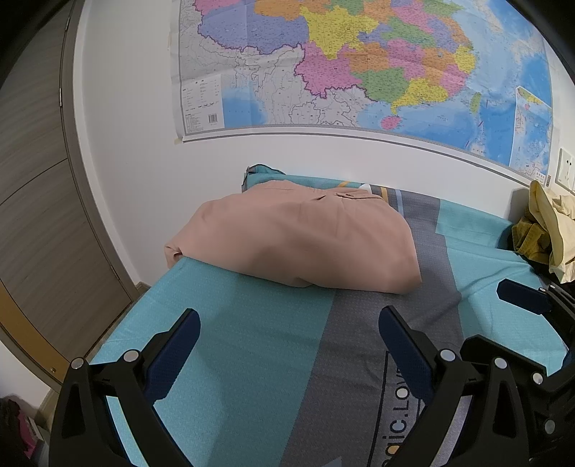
How far away from the viewer does the large map at (359, 64) sit?
Answer: About 0.264 m
How far away from the viewer does the surface at (329, 219) sit?
Answer: About 0.234 m
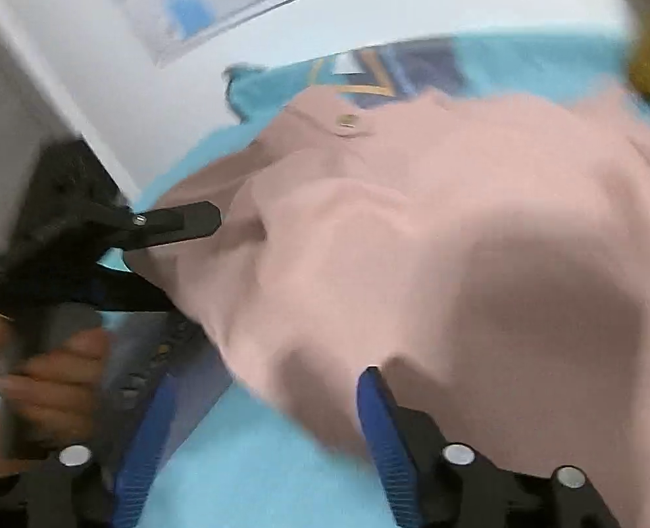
How far away from the viewer does the surface at (222, 469) sit?
Answer: About 0.193 m
How far away from the viewer does the surface at (341, 333) sit?
Answer: About 0.146 m
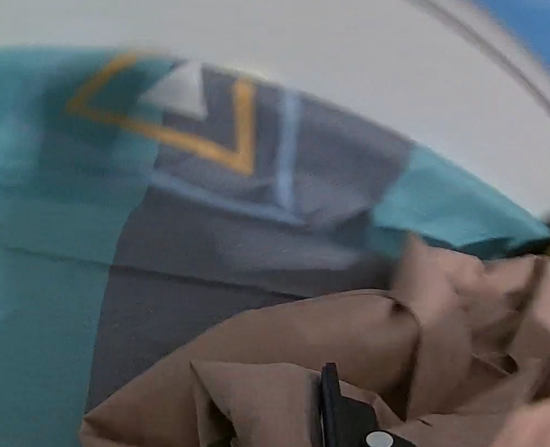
How far away from the viewer does the pink garment at (495, 330) sit?
Answer: About 0.198 m
How far away from the viewer does the surface at (314, 93) sit?
Answer: About 0.193 m
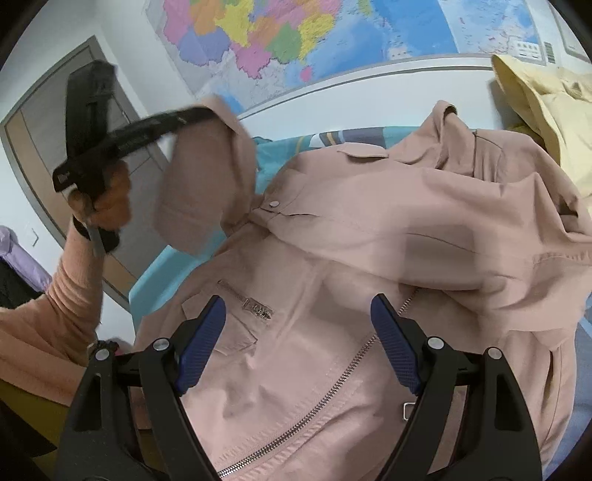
How far away from the viewer does the pink jacket at (370, 259) sit?
Answer: About 0.200 m
How far away from the viewer does the surface at (283, 197) sit?
Answer: About 0.300 m
